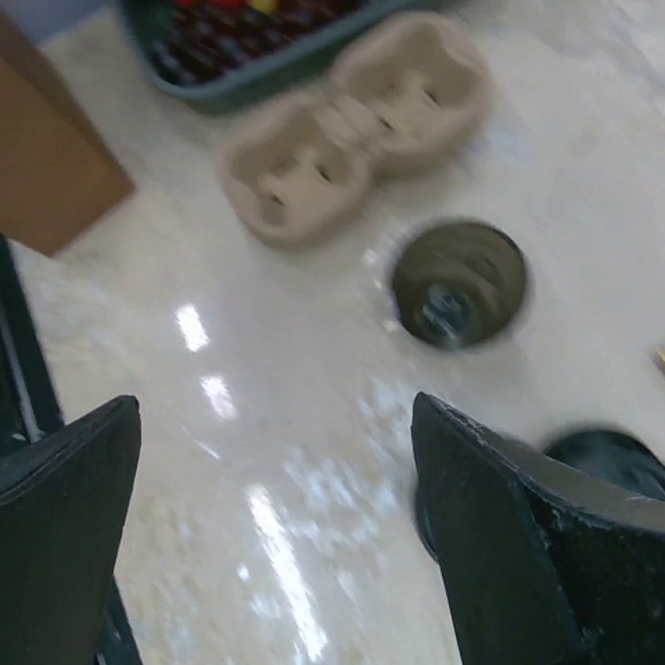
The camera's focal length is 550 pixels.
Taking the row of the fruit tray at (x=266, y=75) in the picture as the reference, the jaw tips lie below it.
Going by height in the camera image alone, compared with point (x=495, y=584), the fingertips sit higher.
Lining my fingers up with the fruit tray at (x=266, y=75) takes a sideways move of 1 centimeter left.
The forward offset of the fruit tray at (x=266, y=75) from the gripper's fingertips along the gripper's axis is 39 centimeters.
